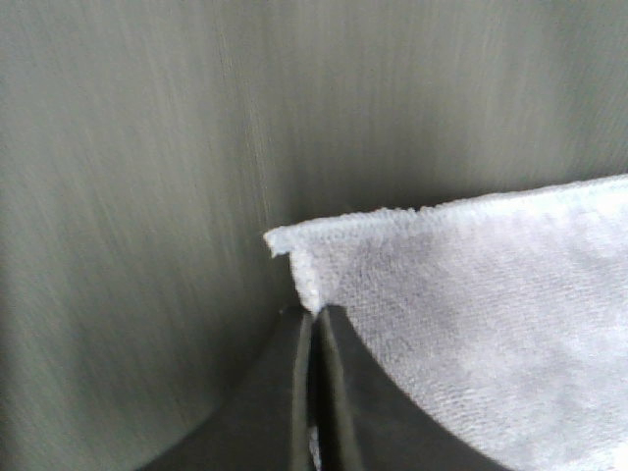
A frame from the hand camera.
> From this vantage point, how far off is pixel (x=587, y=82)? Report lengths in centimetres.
16.9 centimetres.
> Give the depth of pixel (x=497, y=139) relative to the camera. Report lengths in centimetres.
16.1 centimetres.
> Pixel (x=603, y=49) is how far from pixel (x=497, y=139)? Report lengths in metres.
0.054 metres.
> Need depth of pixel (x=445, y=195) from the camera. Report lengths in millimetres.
158 millimetres.
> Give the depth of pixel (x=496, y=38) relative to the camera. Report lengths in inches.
6.6 inches.
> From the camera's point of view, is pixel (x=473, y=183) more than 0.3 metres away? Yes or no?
No.
